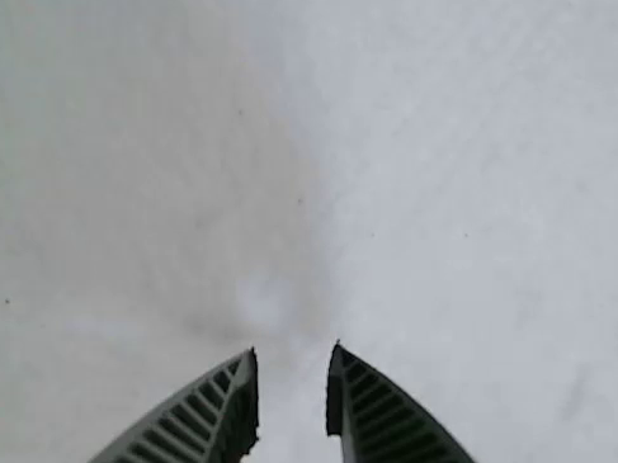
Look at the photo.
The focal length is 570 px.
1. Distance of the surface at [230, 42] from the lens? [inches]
~5.0 inches
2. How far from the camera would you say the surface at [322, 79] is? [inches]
~5.3 inches
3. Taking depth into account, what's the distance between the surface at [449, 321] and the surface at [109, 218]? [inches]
~3.4 inches
